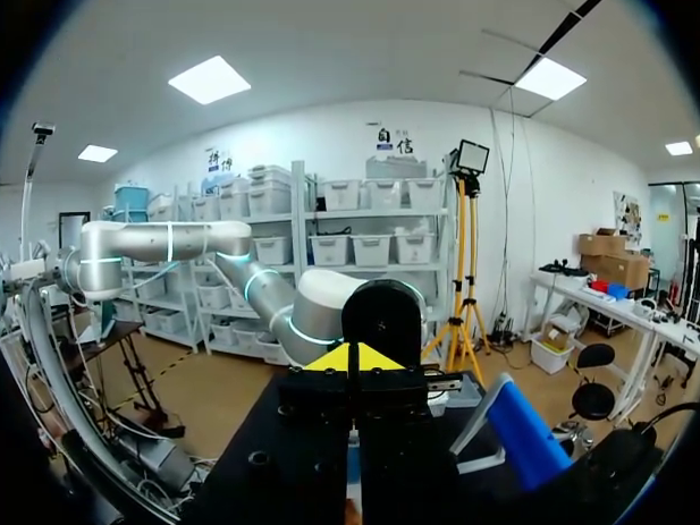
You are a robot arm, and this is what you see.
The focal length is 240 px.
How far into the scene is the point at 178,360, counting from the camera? From the lens, the point at 178,360 is about 1.93m away.
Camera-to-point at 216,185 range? The image puts the point at 216,185 at a depth of 2.39m.
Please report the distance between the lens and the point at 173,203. The point at 173,203 is at a depth of 1.95m.
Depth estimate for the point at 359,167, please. The point at 359,167 sits 2.23m from the camera.
